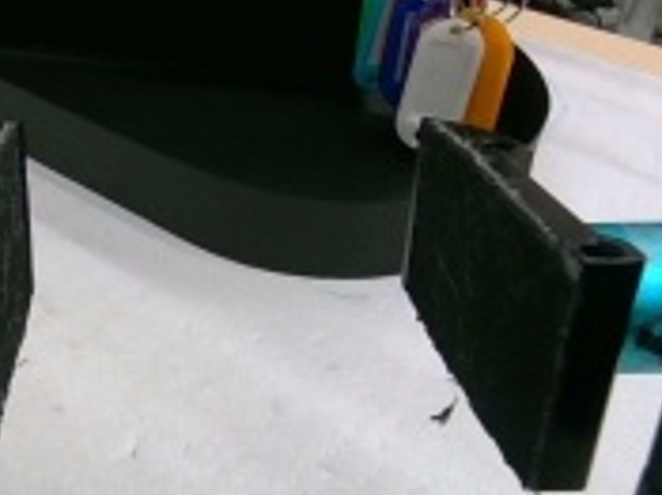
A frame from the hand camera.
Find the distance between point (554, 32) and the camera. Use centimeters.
43.8 centimeters

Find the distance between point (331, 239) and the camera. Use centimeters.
24.6 centimeters

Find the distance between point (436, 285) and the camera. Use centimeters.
11.2 centimeters

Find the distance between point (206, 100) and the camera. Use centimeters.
32.3 centimeters

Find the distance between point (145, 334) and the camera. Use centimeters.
22.8 centimeters

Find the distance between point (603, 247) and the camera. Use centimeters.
8.4 centimeters

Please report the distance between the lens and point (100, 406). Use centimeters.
20.7 centimeters

